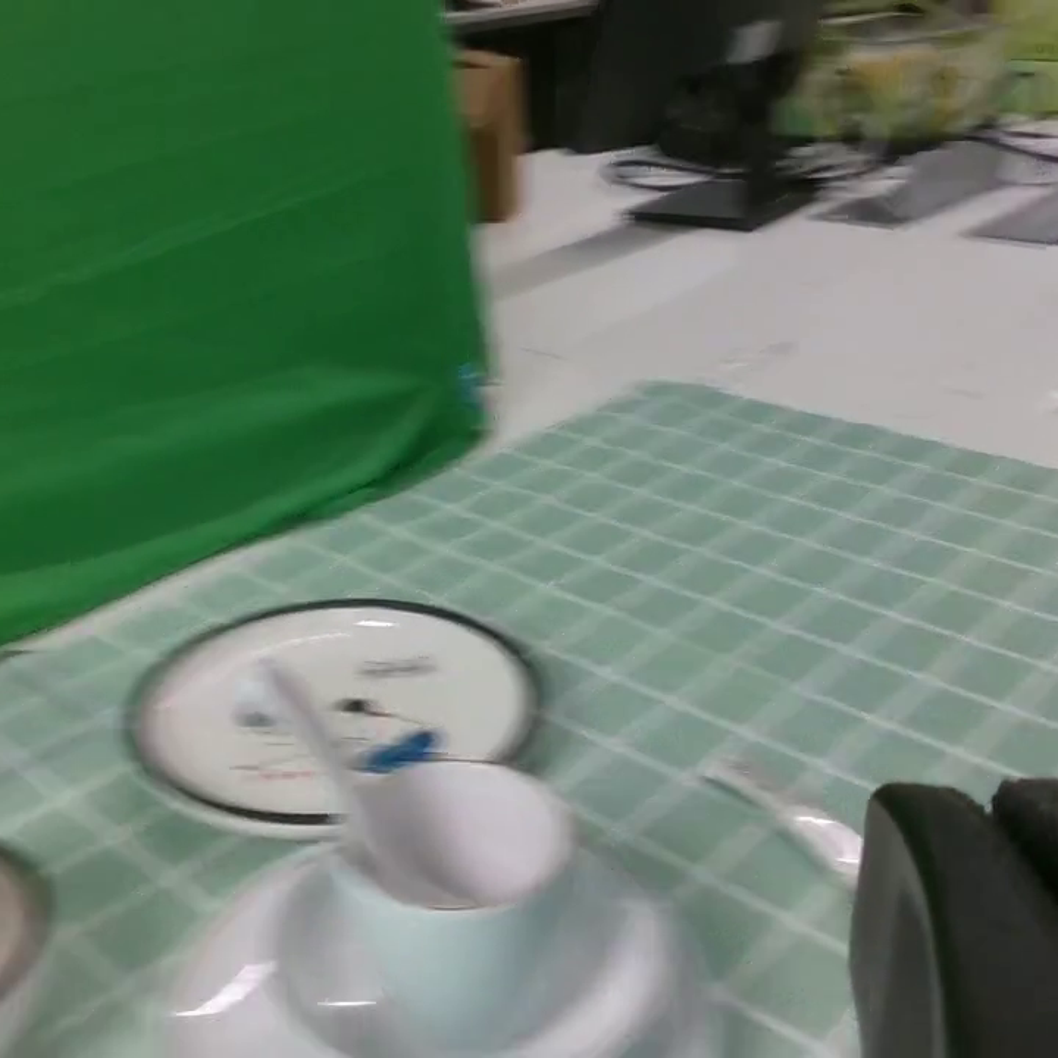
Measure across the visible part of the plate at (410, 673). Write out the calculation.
True size: about 18.1 cm
Opposite edges: (156, 778), (504, 636)
Size in pixels = sqrt((504 - 156)^2 + (778 - 636)^2) = 376 px
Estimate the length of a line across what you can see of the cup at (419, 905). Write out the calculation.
True size: about 7.1 cm
Opposite edges: (338, 905), (570, 905)
Size in pixels = 570 - 338 = 232 px
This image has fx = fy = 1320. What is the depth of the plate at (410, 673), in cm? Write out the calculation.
Depth = focal length * true size / size in pixels = 1320 * 18.1 / 376 = 63.5 cm
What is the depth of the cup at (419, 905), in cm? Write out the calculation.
Depth = focal length * true size / size in pixels = 1320 * 7.1 / 232 = 40.4 cm
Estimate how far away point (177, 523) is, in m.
0.78
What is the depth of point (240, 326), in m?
0.78
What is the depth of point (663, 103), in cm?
161.3
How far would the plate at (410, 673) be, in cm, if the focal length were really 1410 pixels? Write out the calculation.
Depth = focal length * true size / size in pixels = 1410 * 18.1 / 376 = 67.9 cm
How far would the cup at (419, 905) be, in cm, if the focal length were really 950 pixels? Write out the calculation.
Depth = focal length * true size / size in pixels = 950 * 7.1 / 232 = 29.1 cm
